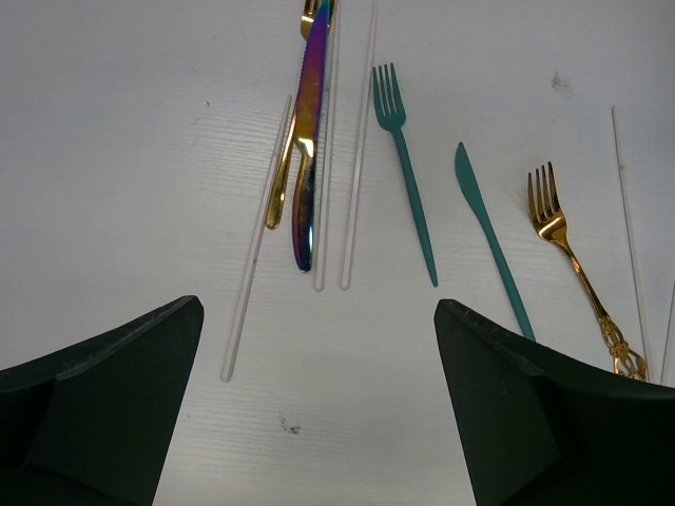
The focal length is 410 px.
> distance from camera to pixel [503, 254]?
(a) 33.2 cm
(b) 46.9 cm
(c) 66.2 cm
a
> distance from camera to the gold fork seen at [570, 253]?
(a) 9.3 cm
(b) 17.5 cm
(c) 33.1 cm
c
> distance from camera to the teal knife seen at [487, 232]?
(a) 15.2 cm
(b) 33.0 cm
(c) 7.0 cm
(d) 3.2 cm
b
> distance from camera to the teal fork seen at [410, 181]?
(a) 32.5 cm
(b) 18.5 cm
a
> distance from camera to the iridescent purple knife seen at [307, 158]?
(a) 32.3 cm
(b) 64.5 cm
a
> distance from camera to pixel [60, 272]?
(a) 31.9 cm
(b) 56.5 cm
a
